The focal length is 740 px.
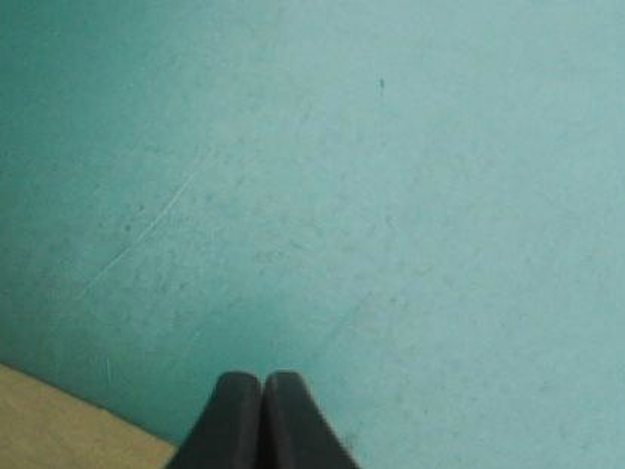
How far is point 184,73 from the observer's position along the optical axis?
11.71 inches

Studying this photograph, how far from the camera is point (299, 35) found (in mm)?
304

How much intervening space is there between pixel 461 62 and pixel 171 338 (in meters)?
0.160

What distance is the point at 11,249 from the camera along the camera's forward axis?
0.921 feet

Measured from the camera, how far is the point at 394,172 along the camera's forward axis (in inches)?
11.80

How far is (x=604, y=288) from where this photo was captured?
0.302 meters

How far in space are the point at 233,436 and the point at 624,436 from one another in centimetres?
24.3

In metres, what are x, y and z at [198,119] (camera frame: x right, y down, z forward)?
(-0.046, -0.046, 0.295)

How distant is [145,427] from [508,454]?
13.7 cm

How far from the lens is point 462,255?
0.978 ft

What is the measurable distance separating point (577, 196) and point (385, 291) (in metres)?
0.085

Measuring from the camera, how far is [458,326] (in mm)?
294

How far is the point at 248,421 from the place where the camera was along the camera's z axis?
0.328ft

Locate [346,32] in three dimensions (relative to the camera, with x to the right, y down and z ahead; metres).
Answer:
(0.014, -0.083, 0.306)

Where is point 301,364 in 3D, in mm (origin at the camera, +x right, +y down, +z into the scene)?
(-4, 50, 287)

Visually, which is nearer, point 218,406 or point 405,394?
point 218,406

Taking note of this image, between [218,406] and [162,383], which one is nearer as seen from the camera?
[218,406]

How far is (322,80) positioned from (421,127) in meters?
0.044

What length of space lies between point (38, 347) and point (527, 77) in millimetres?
221

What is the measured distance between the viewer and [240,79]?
29.9cm

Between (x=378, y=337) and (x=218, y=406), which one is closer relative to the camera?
(x=218, y=406)
